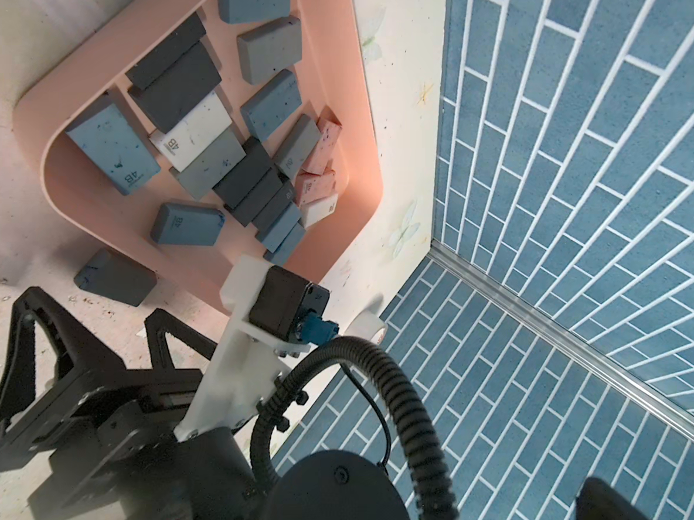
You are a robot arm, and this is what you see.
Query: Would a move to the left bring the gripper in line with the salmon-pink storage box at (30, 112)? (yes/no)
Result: yes
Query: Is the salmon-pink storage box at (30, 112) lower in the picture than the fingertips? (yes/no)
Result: no
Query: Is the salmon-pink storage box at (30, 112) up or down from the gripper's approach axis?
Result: up
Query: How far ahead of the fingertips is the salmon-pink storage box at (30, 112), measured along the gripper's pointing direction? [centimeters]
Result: 10.7
